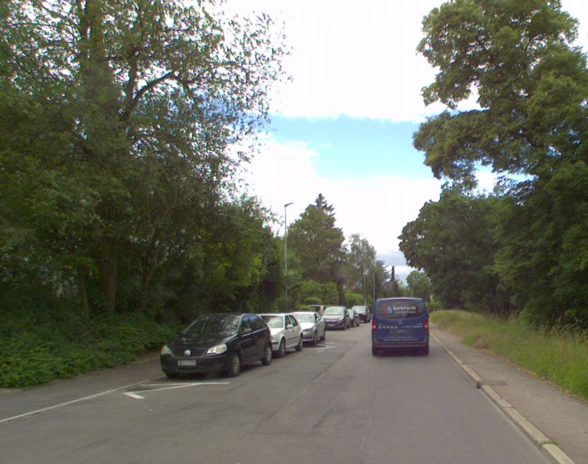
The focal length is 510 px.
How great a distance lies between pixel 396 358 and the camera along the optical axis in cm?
1417

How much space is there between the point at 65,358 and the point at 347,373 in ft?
20.1

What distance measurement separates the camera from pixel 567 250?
15.8 metres

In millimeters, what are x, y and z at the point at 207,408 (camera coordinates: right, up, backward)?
(-1286, -2668, -7881)

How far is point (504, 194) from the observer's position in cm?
1918

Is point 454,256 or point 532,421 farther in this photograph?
point 454,256

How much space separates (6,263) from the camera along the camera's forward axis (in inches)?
492

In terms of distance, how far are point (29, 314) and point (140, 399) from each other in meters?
4.81

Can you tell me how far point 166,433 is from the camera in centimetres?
643

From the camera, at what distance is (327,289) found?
6302 centimetres

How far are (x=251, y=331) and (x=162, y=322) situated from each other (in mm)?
5645

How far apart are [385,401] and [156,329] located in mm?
10159

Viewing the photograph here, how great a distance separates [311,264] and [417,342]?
51.7 m

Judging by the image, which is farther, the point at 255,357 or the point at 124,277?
the point at 124,277

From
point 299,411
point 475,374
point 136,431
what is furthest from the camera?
point 475,374

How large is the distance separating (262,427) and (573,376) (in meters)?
5.49

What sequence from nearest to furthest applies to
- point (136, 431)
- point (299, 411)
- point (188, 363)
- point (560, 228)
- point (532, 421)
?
point (532, 421) → point (136, 431) → point (299, 411) → point (188, 363) → point (560, 228)

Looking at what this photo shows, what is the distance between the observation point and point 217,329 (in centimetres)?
1404

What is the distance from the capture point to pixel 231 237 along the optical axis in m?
21.0

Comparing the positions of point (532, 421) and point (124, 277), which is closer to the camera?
point (532, 421)

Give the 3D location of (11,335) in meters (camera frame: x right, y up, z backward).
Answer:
(-5.82, -2.24, -11.95)

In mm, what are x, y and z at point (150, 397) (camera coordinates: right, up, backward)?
(-2401, -2828, -9096)

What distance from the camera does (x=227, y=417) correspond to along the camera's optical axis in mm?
7257
